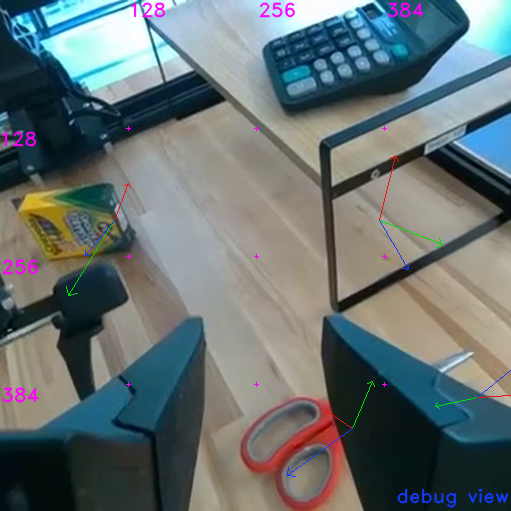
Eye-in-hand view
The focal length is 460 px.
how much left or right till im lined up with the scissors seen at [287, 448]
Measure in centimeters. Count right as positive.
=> 3.1
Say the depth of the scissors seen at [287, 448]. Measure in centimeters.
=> 33.3
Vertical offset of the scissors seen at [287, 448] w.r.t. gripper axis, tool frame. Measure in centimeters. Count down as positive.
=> 19.0
